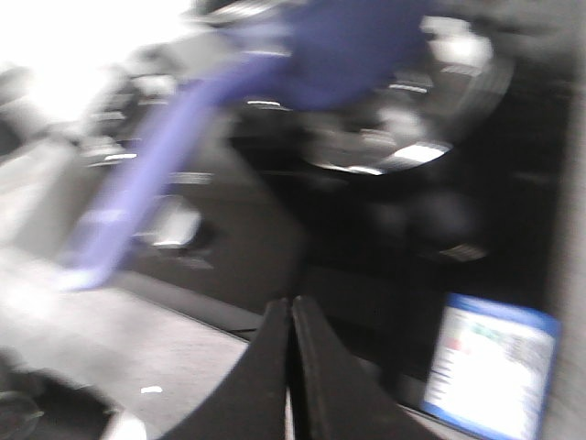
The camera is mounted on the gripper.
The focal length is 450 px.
spatial distance pixel (500, 109) to pixel (359, 413) (inches):
12.9
pixel (500, 109) camera distance (inches):
13.4
pixel (224, 409) depth estimate (inches):
2.7
pixel (542, 96) camera depth (inches):
13.0
measured depth of pixel (424, 419) (inches):
10.1
